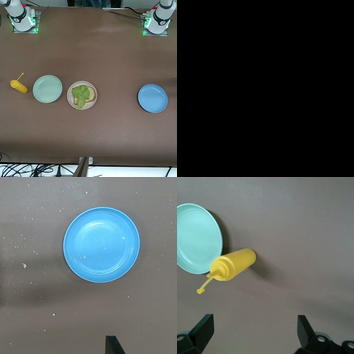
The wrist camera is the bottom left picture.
Could you tell me the width of the blue plate at (x=101, y=244)?
[a] 20 centimeters
[b] 10 centimeters
a
What's the distance from my viewpoint to the blue plate at (x=101, y=244)?
[a] 102 centimeters
[b] 54 centimeters
b
